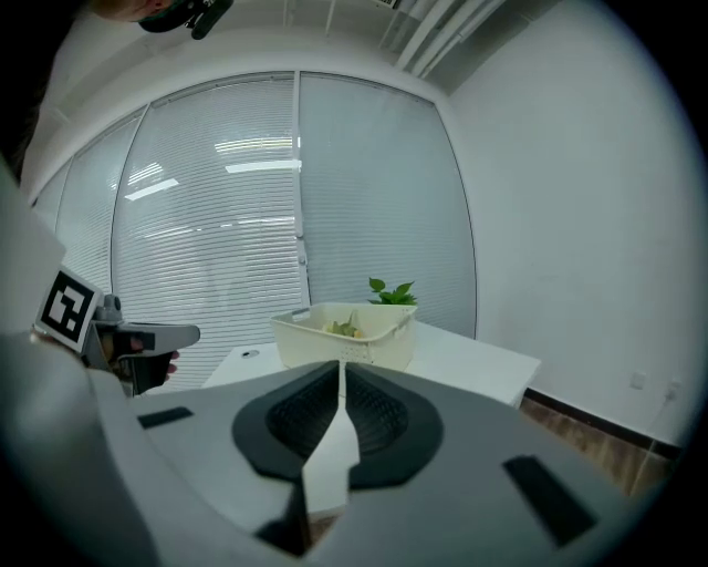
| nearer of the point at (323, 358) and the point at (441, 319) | the point at (323, 358) |
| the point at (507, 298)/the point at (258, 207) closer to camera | the point at (258, 207) |
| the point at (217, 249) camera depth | 58.7 centimetres |
